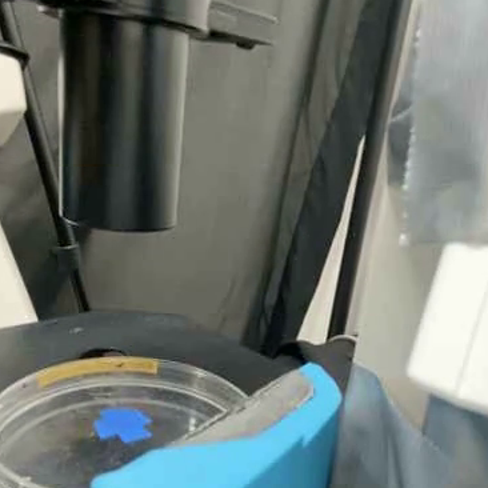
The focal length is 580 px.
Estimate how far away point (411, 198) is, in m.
0.10
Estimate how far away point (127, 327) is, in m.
0.33
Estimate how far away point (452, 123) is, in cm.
9.7
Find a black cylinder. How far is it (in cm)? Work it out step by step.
Pixel: (123, 66)
Edge pixels: (63, 119), (182, 126)
Span in the image = √((182 - 63)² + (126 - 119)²) = 119 px
Physical span ≈ 4.1 cm
Distance = focal length · physical span / span in the image = 580 · 4.1 / 119 = 20.0 cm
